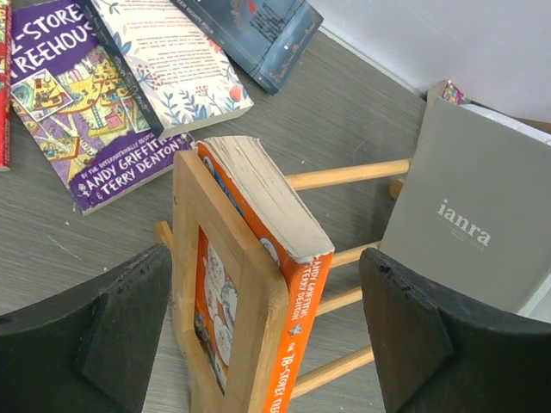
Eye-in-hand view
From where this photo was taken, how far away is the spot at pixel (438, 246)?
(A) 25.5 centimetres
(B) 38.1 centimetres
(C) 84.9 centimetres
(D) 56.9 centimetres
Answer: B
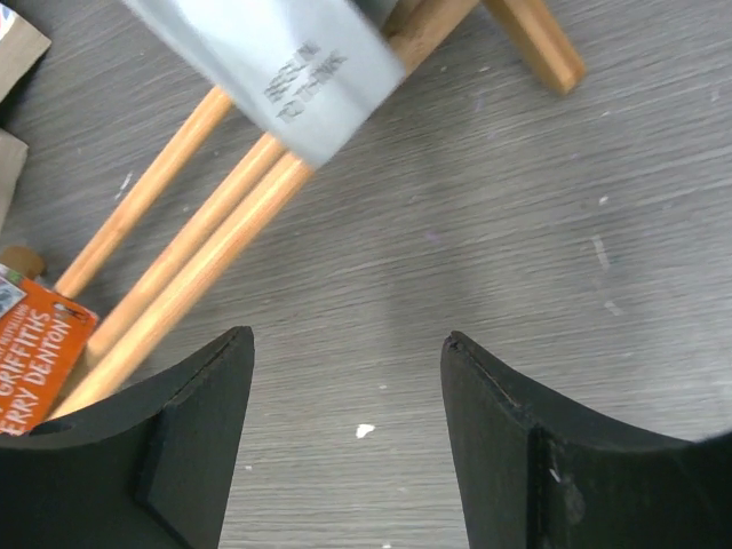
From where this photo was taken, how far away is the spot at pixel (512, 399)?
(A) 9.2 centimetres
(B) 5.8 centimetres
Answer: A
